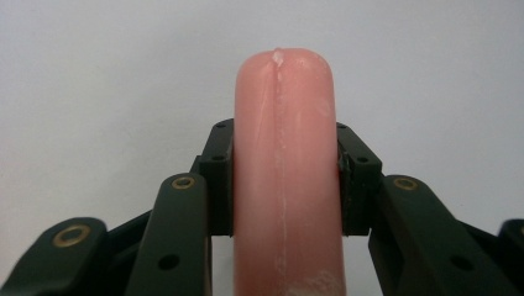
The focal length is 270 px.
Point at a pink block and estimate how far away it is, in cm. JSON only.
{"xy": [288, 222], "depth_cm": 7.5}
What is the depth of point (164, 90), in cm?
16.5
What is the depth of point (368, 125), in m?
0.165
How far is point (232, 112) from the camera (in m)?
0.163
